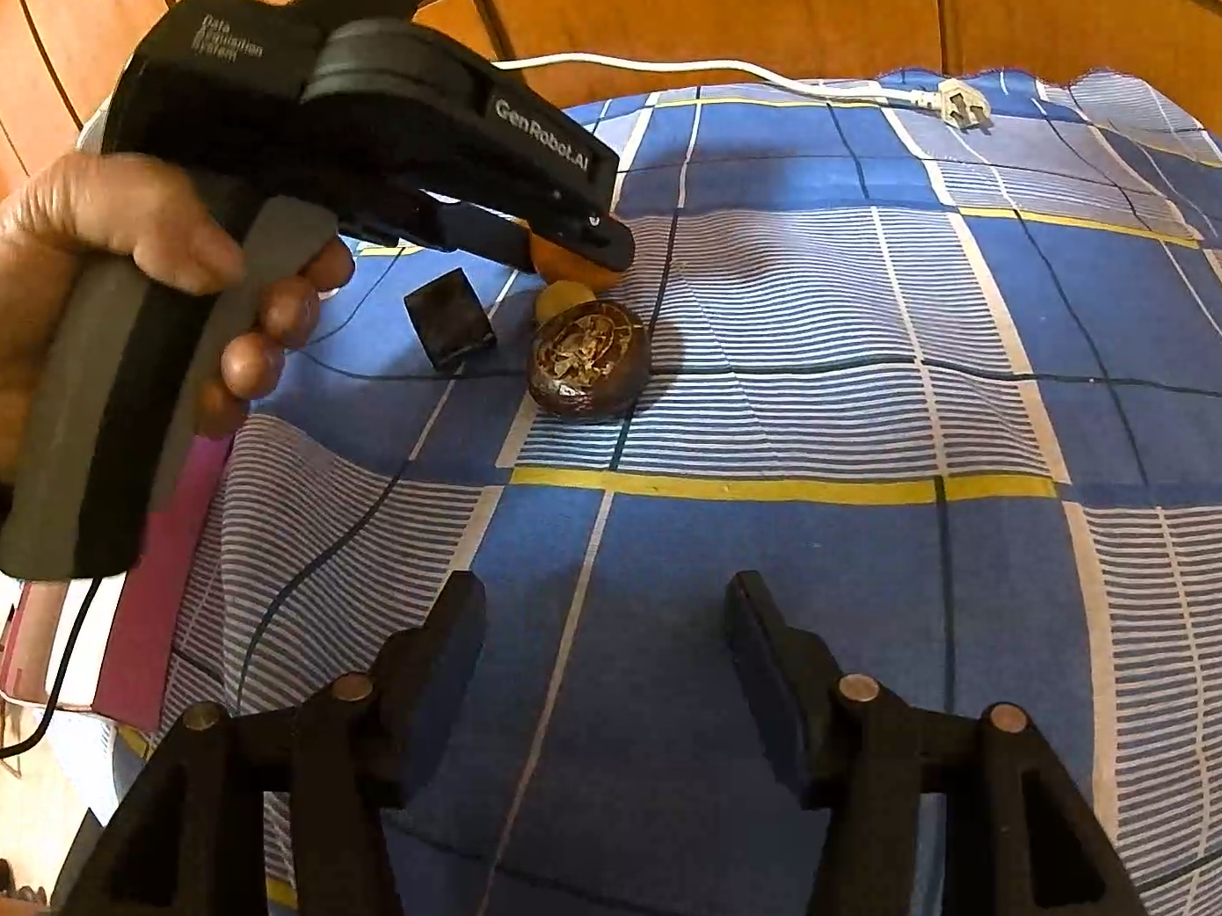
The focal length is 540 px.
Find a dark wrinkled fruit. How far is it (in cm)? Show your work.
Location: (588, 360)
Edges: (528, 359), (650, 359)
Apparent size = 650 − 528 = 122 px
Actual size ≈ 3.9 cm
Distance = focal length × actual size ÷ apparent size = 540 × 3.9 ÷ 122 = 17.3 cm
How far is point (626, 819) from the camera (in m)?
0.094
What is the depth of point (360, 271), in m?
0.304
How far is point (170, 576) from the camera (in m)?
0.161
